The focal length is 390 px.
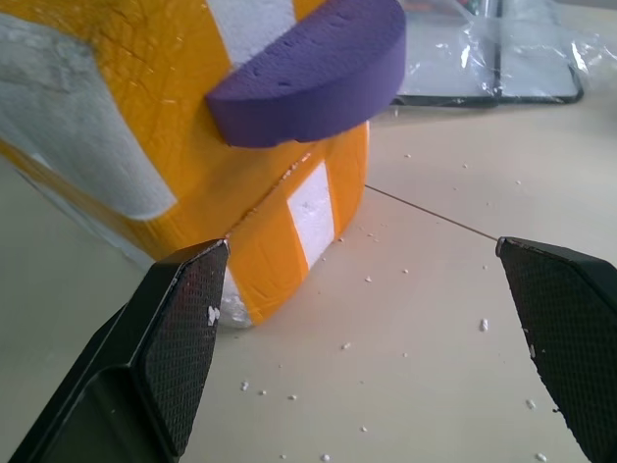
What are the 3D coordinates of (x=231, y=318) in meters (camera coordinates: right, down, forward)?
(-0.046, 0.053, 0.235)

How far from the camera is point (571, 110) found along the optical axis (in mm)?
350

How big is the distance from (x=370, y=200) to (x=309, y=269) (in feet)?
0.262

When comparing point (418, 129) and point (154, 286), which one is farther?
point (418, 129)

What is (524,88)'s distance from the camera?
36.8 centimetres

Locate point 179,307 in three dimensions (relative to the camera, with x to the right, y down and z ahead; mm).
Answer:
(-23, 14, 70)

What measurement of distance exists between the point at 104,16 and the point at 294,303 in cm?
20.3

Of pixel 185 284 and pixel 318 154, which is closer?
pixel 185 284

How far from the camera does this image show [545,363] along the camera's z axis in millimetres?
82

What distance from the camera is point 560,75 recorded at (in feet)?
1.233

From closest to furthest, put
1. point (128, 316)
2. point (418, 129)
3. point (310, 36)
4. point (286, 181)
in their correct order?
1. point (128, 316)
2. point (310, 36)
3. point (286, 181)
4. point (418, 129)

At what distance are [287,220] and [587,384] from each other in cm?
16.6

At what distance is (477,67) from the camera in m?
0.388

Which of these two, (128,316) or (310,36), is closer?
(128,316)

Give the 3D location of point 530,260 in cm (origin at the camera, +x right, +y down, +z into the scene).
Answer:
(5.0, 0.7, 8.8)

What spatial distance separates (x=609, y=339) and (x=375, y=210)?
0.246 meters

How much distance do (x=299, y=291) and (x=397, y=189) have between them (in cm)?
11.9

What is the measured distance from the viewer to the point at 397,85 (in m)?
0.149

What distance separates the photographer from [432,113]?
37.0cm

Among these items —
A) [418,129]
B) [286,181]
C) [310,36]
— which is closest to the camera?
[310,36]

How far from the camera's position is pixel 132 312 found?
0.065 m

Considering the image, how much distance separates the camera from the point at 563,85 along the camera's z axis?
36.7 cm

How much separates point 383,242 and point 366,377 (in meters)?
0.101
